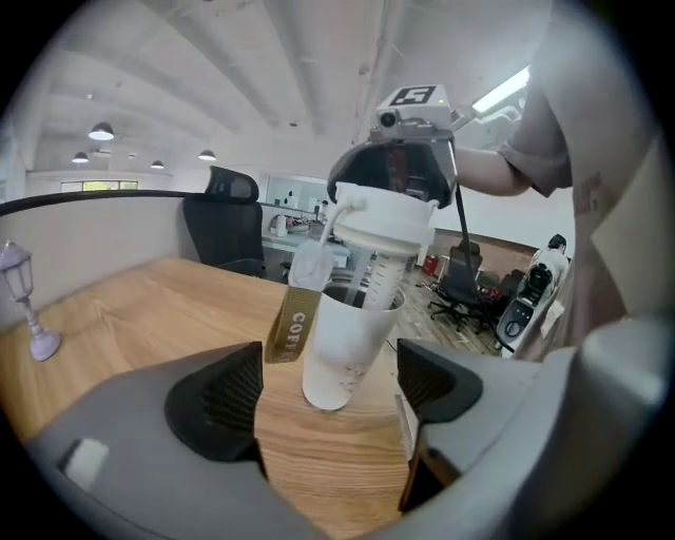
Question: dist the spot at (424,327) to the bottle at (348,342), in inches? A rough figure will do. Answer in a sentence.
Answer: The spot at (424,327) and the bottle at (348,342) are 81 inches apart.

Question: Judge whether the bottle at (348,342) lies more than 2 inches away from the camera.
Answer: Yes.

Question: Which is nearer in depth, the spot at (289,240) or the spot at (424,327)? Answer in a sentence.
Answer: Between the spot at (289,240) and the spot at (424,327), the one closer to the camera is the spot at (289,240).

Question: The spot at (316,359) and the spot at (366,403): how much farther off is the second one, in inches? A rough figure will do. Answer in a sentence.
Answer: Compared with the spot at (316,359), the spot at (366,403) is farther from the lens by 2 inches.

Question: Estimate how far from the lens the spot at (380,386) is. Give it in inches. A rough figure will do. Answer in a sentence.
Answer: The camera is separated from the spot at (380,386) by 8 inches.

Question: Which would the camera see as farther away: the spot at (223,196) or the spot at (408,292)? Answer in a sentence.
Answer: When the spot at (223,196) and the spot at (408,292) are compared by camera distance, the farther is the spot at (408,292).

